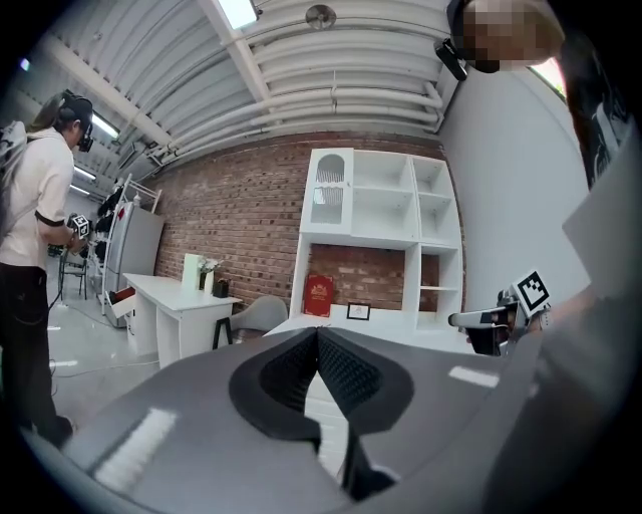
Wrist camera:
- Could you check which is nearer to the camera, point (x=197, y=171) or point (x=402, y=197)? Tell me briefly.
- It's point (x=402, y=197).
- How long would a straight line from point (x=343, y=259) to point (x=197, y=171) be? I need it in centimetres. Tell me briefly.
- I get 234.8 centimetres.
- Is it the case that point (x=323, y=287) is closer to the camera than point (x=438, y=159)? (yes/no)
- yes
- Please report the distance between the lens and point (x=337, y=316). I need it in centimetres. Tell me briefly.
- The camera is 100.1 centimetres from point (x=337, y=316).
